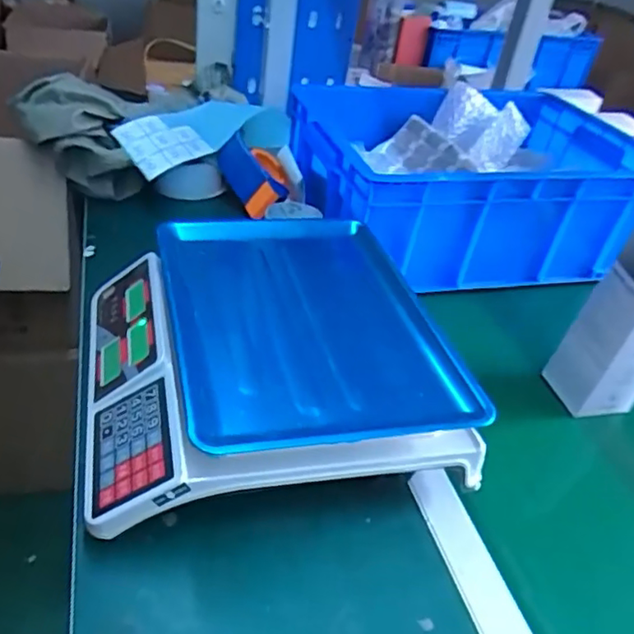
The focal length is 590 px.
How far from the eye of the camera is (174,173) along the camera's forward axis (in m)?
0.937

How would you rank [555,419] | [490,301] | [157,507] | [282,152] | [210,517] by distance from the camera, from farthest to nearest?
[282,152], [490,301], [555,419], [210,517], [157,507]

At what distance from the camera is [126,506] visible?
0.428 metres

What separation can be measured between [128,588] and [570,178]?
706mm

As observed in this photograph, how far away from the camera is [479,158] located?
1030mm

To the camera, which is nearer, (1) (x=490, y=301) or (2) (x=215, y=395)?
(2) (x=215, y=395)

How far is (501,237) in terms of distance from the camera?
83.0cm

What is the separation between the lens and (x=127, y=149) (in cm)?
89.9

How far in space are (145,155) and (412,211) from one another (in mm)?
416

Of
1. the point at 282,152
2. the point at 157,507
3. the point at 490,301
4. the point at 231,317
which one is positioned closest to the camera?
the point at 157,507

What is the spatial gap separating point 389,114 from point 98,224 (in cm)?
52.0

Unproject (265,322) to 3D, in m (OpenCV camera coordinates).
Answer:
(-0.050, 0.006, 0.565)

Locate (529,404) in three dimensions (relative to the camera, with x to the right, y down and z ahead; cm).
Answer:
(24.6, 10.3, 70.1)

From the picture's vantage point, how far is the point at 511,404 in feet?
2.269

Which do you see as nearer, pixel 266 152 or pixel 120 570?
pixel 120 570

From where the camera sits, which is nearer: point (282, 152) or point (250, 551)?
point (250, 551)

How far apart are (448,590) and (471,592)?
18mm

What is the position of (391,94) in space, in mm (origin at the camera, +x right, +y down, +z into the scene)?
(120, -365, 1046)

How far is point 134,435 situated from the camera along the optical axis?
48.0cm

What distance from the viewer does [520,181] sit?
30.31 inches

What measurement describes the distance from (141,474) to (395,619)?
22.5 centimetres

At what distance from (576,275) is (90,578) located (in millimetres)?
781

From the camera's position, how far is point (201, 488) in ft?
1.411
